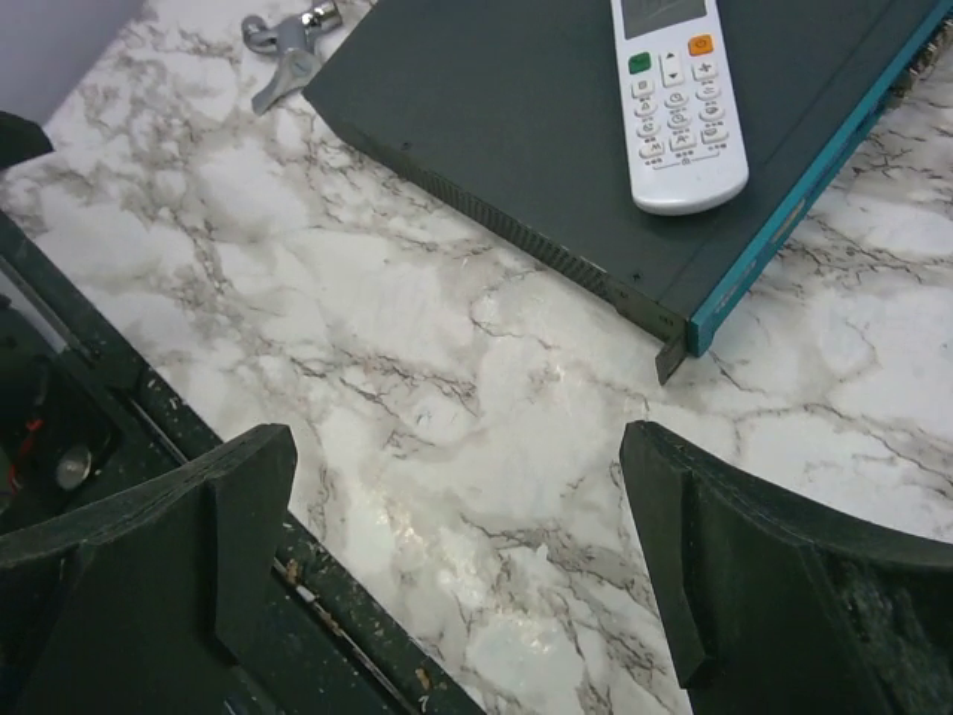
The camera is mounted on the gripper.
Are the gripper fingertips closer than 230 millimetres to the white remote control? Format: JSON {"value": true}
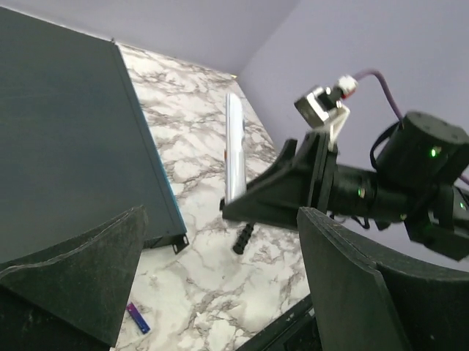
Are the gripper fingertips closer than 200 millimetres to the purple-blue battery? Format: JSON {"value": false}
